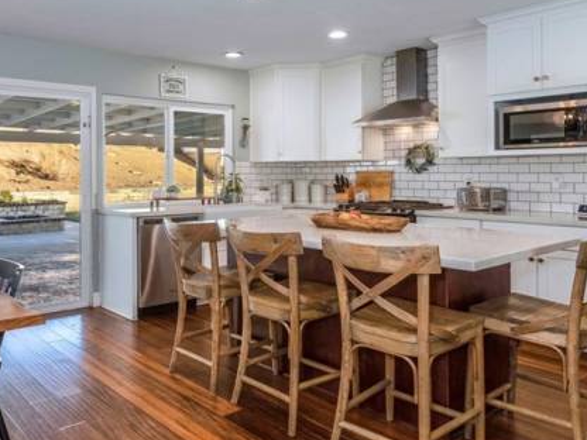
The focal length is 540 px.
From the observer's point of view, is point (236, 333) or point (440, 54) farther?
point (440, 54)

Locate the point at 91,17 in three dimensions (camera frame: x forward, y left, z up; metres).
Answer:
(3.84, 1.55, 1.55)

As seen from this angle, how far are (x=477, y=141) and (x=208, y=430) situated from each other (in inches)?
129

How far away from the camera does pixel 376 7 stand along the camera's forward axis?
3867 mm

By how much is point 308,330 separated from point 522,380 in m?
1.26

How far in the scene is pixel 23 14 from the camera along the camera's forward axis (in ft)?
12.2

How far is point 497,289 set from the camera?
2.98 metres

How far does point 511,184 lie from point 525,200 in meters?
0.19

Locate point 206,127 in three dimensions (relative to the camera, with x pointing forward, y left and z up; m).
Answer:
(5.99, 1.01, 1.07)

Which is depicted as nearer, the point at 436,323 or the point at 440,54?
the point at 436,323

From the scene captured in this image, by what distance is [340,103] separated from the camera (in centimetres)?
571

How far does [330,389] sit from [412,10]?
2.72 meters

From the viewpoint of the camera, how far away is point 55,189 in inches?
191

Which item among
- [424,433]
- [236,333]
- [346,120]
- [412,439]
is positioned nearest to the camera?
[424,433]

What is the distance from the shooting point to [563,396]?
3.23m

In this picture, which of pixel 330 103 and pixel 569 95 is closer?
pixel 569 95

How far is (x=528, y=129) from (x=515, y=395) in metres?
2.03

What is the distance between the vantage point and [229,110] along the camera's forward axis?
6.08m

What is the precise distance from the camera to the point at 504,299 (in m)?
2.79

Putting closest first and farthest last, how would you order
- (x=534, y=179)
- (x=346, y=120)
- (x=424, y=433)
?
(x=424, y=433) → (x=534, y=179) → (x=346, y=120)

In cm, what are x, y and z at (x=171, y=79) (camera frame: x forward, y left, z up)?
(547, 130, 149)

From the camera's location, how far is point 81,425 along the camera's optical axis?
2.69 metres

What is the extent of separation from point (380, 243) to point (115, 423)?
1609mm
